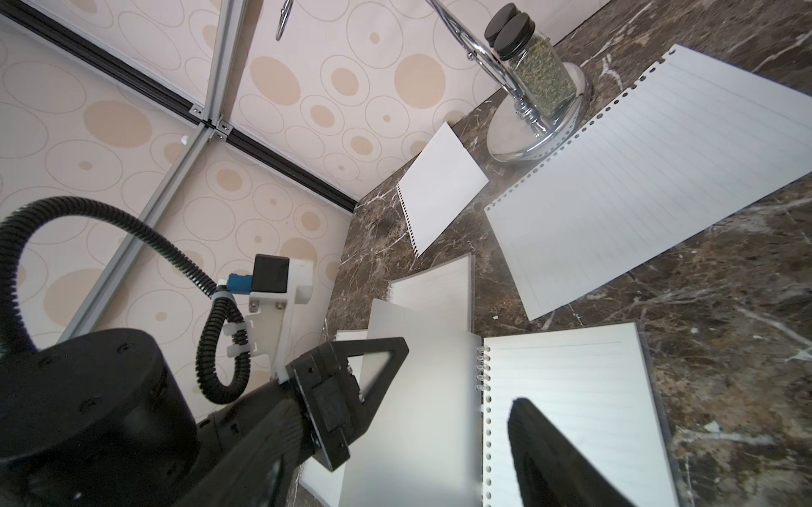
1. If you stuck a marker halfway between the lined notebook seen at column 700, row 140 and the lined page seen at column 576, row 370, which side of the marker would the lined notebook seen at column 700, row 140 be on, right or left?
right
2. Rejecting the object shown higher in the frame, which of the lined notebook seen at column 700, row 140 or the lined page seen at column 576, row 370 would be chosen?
the lined page
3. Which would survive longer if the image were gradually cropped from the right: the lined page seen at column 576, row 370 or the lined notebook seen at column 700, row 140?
the lined page
